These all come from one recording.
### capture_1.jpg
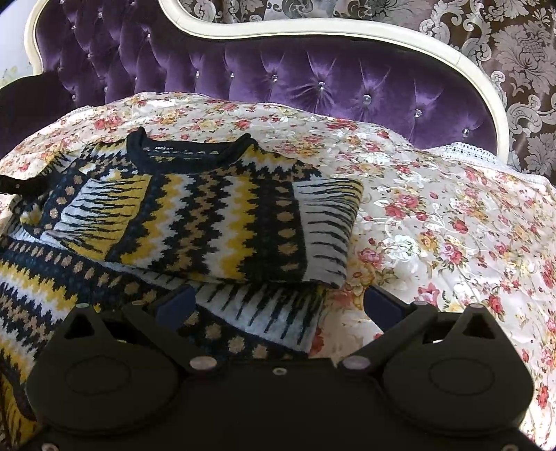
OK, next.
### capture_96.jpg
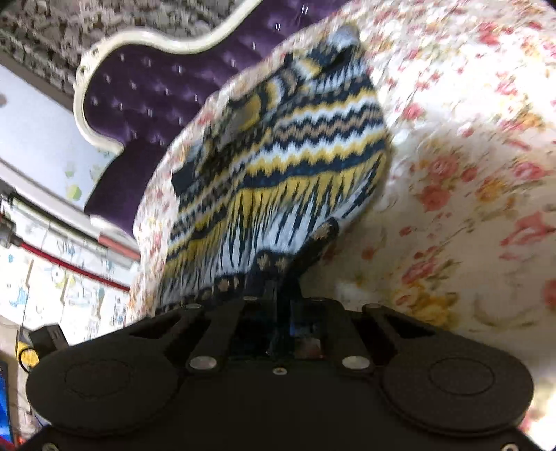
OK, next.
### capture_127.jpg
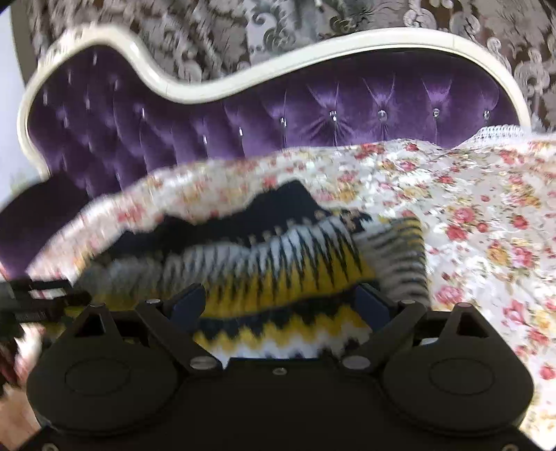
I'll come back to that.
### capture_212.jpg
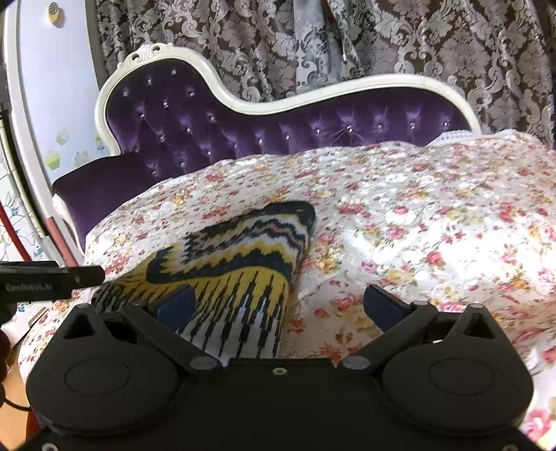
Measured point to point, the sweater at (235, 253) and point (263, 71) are 0.75 metres apart.
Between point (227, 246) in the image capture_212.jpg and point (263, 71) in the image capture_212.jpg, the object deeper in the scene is point (263, 71) in the image capture_212.jpg.
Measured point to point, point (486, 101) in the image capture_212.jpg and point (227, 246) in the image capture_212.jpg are 0.77 metres apart.
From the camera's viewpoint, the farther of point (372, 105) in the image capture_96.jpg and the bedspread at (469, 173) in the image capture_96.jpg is point (372, 105) in the image capture_96.jpg.
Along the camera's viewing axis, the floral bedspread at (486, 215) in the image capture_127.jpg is 0.20 metres out.
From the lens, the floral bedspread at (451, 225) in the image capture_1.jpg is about 0.24 metres away.
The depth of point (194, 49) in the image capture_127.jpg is 0.44 metres.
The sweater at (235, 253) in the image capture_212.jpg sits 0.22 metres from the camera.
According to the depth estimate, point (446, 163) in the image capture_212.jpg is 0.43 metres from the camera.
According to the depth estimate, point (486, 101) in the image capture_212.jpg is 0.49 metres from the camera.
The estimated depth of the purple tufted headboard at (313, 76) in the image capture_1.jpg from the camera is 0.40 metres.
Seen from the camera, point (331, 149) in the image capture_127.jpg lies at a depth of 0.40 metres.
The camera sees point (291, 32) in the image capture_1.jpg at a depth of 0.38 metres.
